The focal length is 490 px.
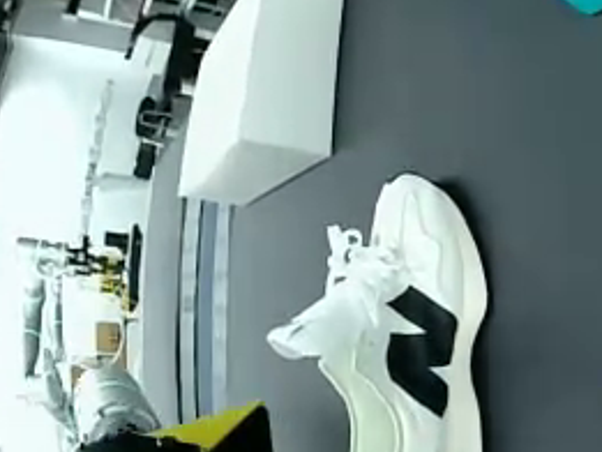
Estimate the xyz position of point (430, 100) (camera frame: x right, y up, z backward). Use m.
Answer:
(0.132, 0.134, -0.485)

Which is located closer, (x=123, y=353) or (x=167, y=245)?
(x=167, y=245)

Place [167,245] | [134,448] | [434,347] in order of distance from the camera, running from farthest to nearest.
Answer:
[167,245] → [434,347] → [134,448]

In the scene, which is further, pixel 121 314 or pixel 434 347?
pixel 121 314

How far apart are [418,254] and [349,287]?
63mm

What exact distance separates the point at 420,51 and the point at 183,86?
363.1 cm

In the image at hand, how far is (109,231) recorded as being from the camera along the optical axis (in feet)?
13.298

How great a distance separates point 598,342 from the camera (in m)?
0.279

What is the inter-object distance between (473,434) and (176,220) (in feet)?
5.218

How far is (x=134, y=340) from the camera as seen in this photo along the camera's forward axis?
4.233 metres

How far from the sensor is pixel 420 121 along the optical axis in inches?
19.56

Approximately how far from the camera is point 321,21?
2.279 feet

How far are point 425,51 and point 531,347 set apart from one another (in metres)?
0.341

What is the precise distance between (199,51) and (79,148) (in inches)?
59.04

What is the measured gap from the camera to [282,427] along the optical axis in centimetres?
75.4

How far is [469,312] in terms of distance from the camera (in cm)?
37.5

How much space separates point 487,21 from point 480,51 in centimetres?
3.3

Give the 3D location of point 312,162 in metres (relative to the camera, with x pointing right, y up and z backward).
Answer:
(0.015, 0.092, -0.705)

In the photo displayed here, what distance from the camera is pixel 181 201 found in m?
1.764

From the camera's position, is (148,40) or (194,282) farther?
(148,40)

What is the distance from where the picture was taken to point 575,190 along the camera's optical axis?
0.312m

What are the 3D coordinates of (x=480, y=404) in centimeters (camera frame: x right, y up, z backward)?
(14.8, -15.5, -37.5)

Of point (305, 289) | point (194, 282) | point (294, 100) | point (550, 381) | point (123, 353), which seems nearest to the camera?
point (550, 381)
